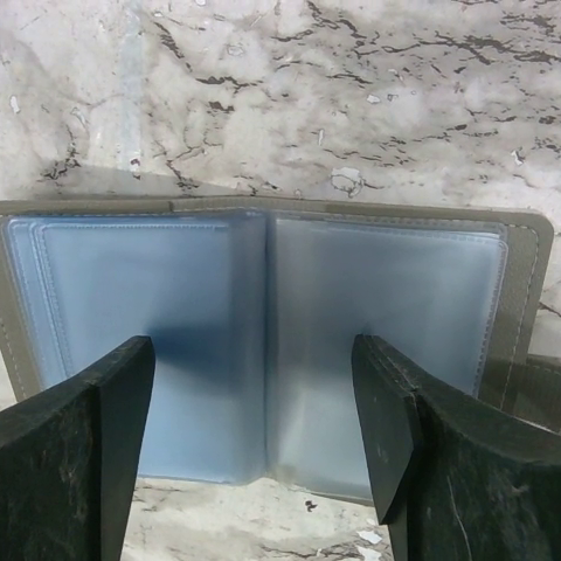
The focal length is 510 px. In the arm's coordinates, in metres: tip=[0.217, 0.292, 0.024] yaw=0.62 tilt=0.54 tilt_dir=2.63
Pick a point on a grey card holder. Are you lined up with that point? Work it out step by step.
Grey card holder: pixel (250, 279)
Going straight down, the gripper lands at: (254, 346)
Gap right in the image ≈ 0.000 m
Gap up in the image ≈ 0.022 m
Image right, in the arm's axes = (cos(yaw), sin(yaw)) = (cos(0.62), sin(0.62)) = (0.814, 0.581)
Image up, in the arm's axes = (-sin(yaw), cos(yaw)) = (-0.581, 0.814)
Move = gap right × image right + gap up × image up = 0.000 × (0.814, 0.581) + 0.022 × (-0.581, 0.814) = (-0.013, 0.018) m
Target = tip + move = (0.217, 0.292) + (-0.013, 0.018) = (0.204, 0.310) m
Length of the move = √((-0.013)² + 0.018²) = 0.022 m
Lined up (within 0.02 m)? 0.022 ≥ 0.02, so no
